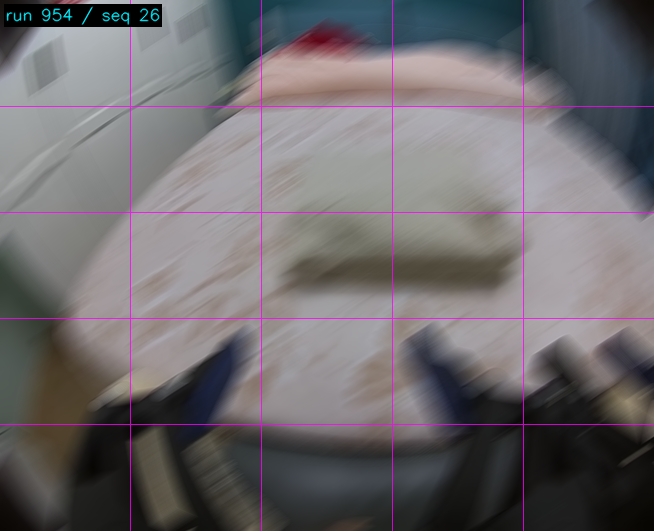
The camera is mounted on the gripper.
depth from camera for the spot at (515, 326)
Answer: The camera is 201 millimeters from the spot at (515, 326).
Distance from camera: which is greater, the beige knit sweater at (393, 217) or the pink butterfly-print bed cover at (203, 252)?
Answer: The pink butterfly-print bed cover, I'd say.
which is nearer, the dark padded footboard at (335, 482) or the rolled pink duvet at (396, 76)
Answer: Looks like the dark padded footboard.
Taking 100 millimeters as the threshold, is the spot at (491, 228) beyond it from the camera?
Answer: yes
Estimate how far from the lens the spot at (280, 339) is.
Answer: 227 millimeters or so.
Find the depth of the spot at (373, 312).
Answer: Looks like 235 millimeters.
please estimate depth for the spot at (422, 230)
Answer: Somewhere near 226 millimeters.
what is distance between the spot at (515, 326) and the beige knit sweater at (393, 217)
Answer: Around 174 millimeters, point to point.
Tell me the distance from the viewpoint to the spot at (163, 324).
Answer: About 243 millimeters from the camera.
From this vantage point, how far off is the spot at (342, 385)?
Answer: Roughly 197 millimeters.
